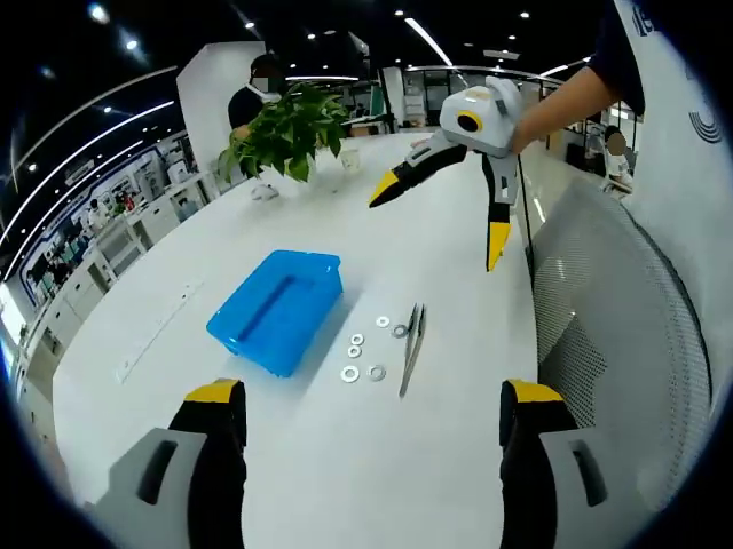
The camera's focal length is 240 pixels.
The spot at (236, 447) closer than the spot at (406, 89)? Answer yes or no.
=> Yes
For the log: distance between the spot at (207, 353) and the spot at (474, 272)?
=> Approx. 404 mm
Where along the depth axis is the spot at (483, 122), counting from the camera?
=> Approx. 176 mm
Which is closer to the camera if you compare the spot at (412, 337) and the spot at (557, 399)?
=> The spot at (557, 399)
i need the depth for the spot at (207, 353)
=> Approx. 273 mm
